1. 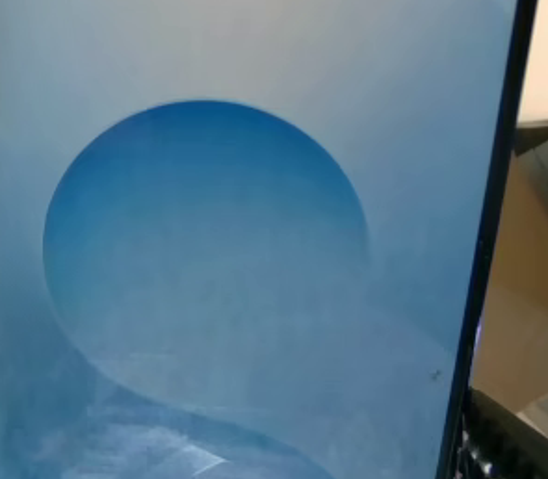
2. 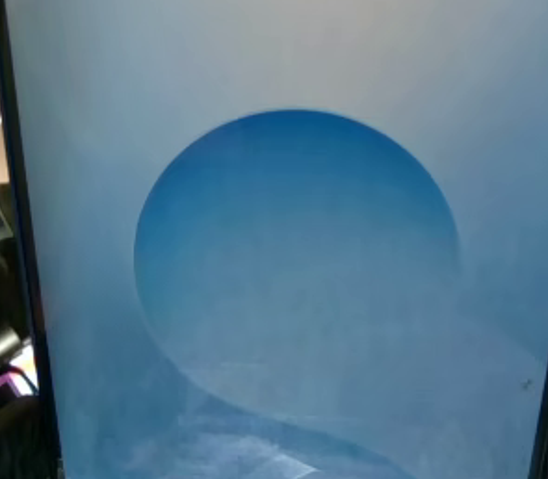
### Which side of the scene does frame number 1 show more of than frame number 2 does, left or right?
right

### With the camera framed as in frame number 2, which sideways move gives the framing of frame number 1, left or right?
right

